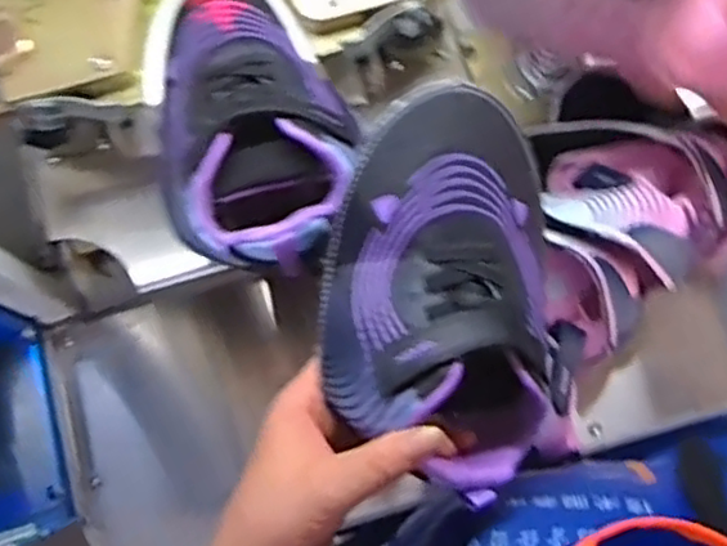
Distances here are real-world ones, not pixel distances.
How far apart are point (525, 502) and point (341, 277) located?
161mm

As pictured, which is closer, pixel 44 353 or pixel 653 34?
pixel 653 34

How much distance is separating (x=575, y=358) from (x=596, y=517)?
0.189 metres

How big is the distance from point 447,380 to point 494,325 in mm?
39

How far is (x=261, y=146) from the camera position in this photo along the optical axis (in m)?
0.446

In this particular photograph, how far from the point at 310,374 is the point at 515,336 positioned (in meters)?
0.106

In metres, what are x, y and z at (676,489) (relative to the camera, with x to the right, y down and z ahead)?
(0.188, 0.131, 0.479)

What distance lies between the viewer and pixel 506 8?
8.43 inches

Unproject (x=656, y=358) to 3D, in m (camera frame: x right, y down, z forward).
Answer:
(0.471, 0.137, 1.278)

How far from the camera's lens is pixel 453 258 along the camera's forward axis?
16.29 inches

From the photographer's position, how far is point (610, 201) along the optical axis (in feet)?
1.904

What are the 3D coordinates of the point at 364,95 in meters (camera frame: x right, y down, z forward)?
(0.001, -0.123, 0.563)

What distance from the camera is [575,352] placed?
1.962ft

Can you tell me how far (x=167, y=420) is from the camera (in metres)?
0.950

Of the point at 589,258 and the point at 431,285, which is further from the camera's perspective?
the point at 589,258

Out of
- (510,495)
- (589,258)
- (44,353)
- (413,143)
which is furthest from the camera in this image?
(44,353)

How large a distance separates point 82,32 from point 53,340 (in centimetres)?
29.4

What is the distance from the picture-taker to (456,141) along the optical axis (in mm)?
413

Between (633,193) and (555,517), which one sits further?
(633,193)

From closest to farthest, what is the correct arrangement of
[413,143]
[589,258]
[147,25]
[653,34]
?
1. [653,34]
2. [413,143]
3. [147,25]
4. [589,258]

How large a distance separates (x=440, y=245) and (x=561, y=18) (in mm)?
213

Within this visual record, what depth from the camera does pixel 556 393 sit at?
0.569 meters

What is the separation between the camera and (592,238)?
1.861ft
